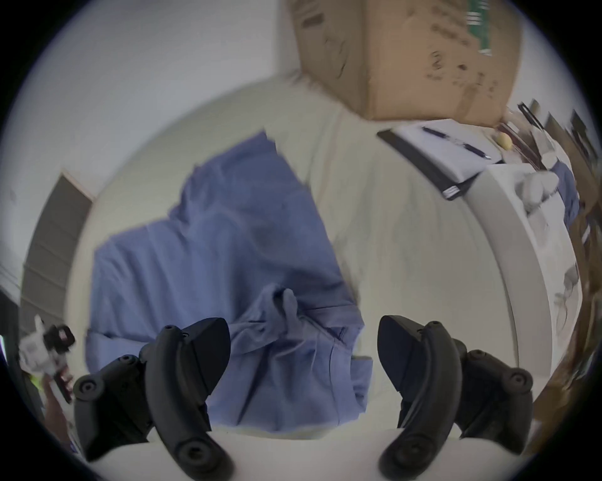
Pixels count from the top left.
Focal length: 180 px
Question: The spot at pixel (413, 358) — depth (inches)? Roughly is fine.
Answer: 2in

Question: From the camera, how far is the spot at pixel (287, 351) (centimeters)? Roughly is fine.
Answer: 13cm

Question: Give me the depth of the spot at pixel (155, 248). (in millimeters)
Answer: 220mm

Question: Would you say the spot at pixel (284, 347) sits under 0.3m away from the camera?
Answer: Yes

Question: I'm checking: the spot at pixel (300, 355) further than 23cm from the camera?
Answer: No

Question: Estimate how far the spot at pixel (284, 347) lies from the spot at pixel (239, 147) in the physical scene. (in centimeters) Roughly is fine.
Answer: 30cm

